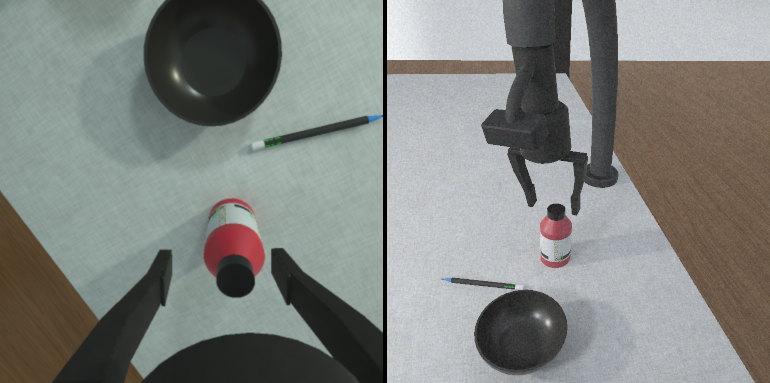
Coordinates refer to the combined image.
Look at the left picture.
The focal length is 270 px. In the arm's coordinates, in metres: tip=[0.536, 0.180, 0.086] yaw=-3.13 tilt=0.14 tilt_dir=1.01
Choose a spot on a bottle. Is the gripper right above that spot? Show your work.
Bottle: pixel (233, 247)
Spot straight below the gripper: (222, 189)
Gap right in the image ≈ 0.009 m
Gap up in the image ≈ -0.020 m
Image right, in the arm's axes = (cos(yaw), sin(yaw)) = (cos(-3.13), sin(-3.13)) = (-1.000, -0.012)
Image up, in the arm's axes = (-sin(yaw), cos(yaw)) = (0.012, -1.000)
Move = gap right × image right + gap up × image up = 0.009 × (-1.000, -0.012) + (-0.020) × (0.012, -1.000) = (-0.009, 0.020) m
Target = tip + move = (0.536, 0.180) + (-0.009, 0.020) = (0.527, 0.200) m
Length of the move = √((-0.009)² + 0.020²) = 0.022 m
Lined up (within 0.02 m)? 0.022 ≥ 0.02, so no
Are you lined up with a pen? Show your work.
Pen: pixel (315, 131)
Spot straight below the gripper: (222, 189)
Gap right in the image ≈ 0.094 m
Gap up in the image ≈ 0.067 m
Image right, in the arm's axes = (cos(yaw), sin(yaw)) = (cos(-3.13), sin(-3.13)) = (-1.000, -0.012)
Image up, in the arm's axes = (-sin(yaw), cos(yaw)) = (0.012, -1.000)
Move = gap right × image right + gap up × image up = 0.094 × (-1.000, -0.012) + 0.067 × (0.012, -1.000) = (-0.093, -0.068) m
Target = tip + move = (0.536, 0.180) + (-0.093, -0.068) = (0.443, 0.112) m
Length of the move = √((-0.093)² + (-0.068)²) = 0.115 m
Lined up (within 0.02 m)? 0.115 ≥ 0.02, so no
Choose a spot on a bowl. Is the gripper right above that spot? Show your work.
Bowl: pixel (213, 53)
Spot straight below the gripper: (222, 189)
Gap right in the image ≈ -0.011 m
Gap up in the image ≈ 0.145 m
Image right, in the arm's axes = (cos(yaw), sin(yaw)) = (cos(-3.13), sin(-3.13)) = (-1.000, -0.012)
Image up, in the arm's axes = (-sin(yaw), cos(yaw)) = (0.012, -1.000)
Move = gap right × image right + gap up × image up = -0.011 × (-1.000, -0.012) + 0.145 × (0.012, -1.000) = (0.013, -0.145) m
Target = tip + move = (0.536, 0.180) + (0.013, -0.145) = (0.549, 0.035) m
Length of the move = √(0.013² + (-0.145)²) = 0.146 m
Lined up (within 0.02 m)? 0.146 ≥ 0.02, so no
